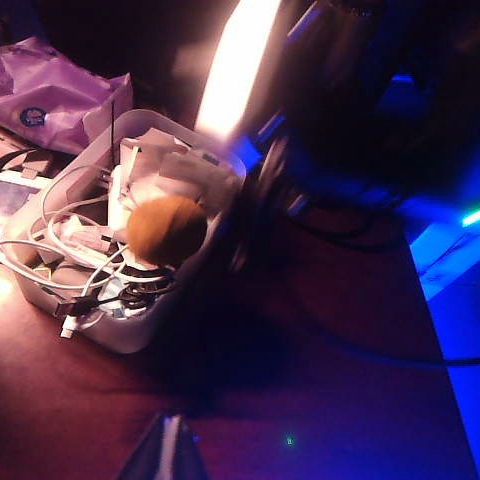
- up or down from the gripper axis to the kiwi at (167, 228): Down.
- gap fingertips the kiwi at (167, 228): 0.27 m.
